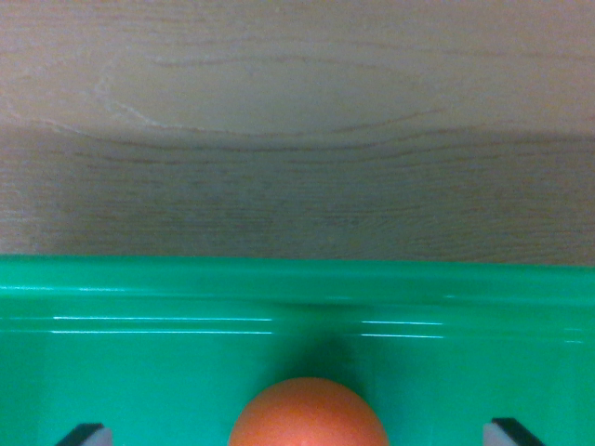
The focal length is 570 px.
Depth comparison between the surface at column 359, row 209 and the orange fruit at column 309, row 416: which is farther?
The surface at column 359, row 209
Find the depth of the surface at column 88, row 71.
Approximately 0.311 metres
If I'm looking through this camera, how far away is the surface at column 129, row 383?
Approximately 0.292 metres
